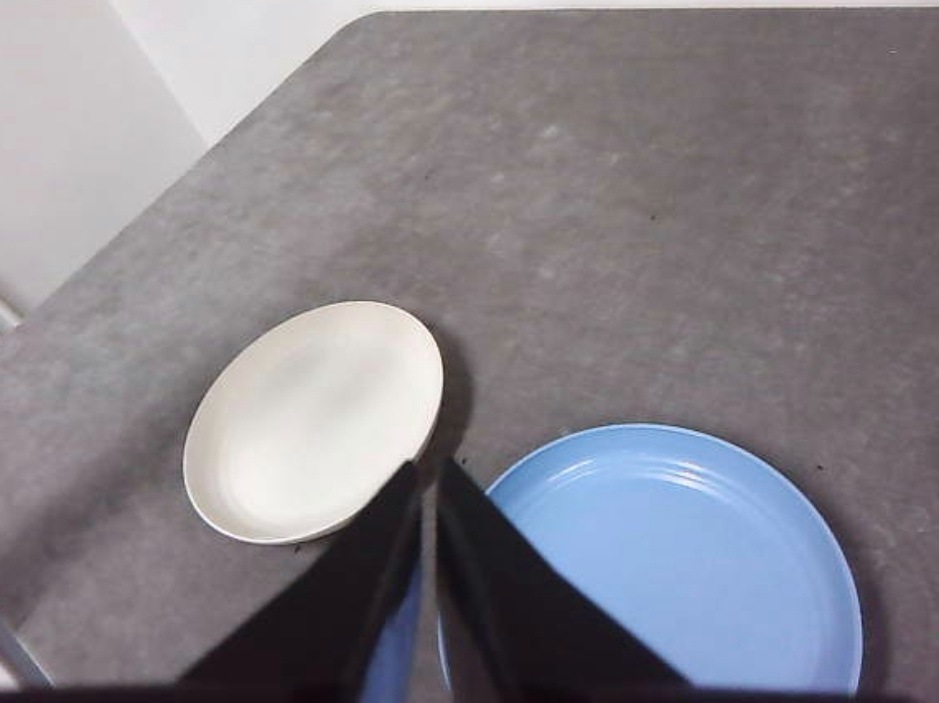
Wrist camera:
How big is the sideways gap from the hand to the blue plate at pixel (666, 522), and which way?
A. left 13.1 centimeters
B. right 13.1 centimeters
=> B
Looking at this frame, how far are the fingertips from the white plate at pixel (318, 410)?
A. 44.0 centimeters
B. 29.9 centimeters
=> A
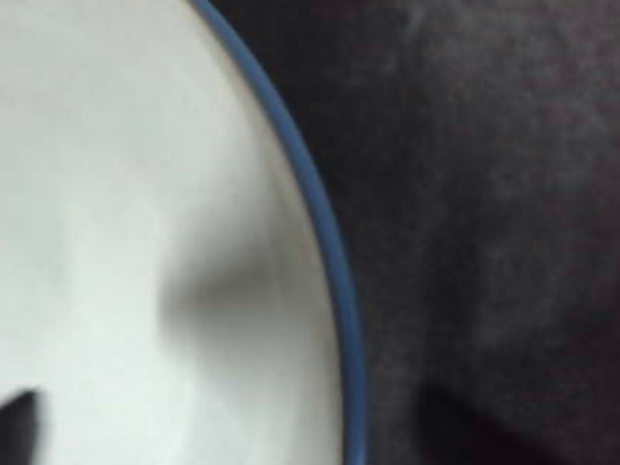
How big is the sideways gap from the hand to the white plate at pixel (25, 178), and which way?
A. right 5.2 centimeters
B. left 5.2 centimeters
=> B
